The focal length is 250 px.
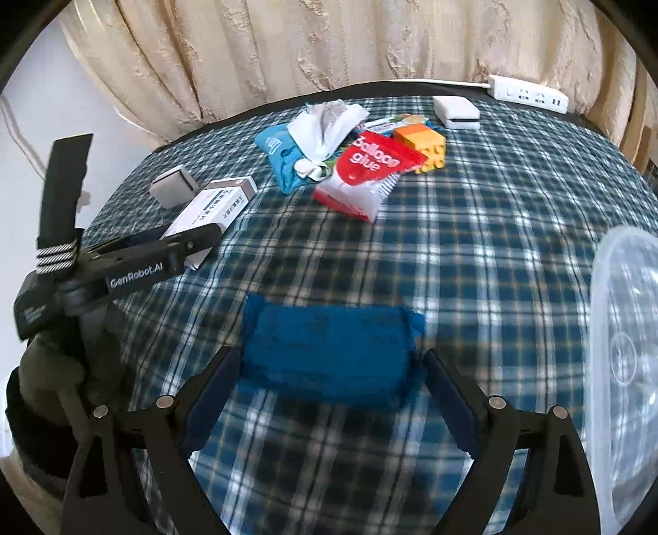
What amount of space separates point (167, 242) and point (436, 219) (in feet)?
0.595

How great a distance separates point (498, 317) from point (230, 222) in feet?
0.721

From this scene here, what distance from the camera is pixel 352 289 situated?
153 mm

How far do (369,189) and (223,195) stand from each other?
132 mm

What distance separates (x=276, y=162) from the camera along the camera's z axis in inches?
8.06

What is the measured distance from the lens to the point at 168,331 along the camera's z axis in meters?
0.168

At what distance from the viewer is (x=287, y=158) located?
0.687ft

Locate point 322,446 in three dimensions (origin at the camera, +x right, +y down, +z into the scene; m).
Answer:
(-0.004, 0.083, 0.106)

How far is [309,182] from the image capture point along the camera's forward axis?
226 millimetres

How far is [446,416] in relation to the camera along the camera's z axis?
7.7 centimetres

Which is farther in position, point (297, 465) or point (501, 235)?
point (501, 235)

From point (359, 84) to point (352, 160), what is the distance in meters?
0.349

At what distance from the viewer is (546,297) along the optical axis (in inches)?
4.52

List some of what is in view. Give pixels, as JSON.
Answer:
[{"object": "clear plastic container", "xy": [625, 329]}]

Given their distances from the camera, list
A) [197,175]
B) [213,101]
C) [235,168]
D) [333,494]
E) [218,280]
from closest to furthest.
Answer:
[333,494]
[218,280]
[235,168]
[197,175]
[213,101]

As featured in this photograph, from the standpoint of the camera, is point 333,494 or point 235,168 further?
point 235,168

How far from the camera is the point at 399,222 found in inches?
6.84

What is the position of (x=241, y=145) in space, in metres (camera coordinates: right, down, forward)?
(-0.137, -0.209, 0.340)
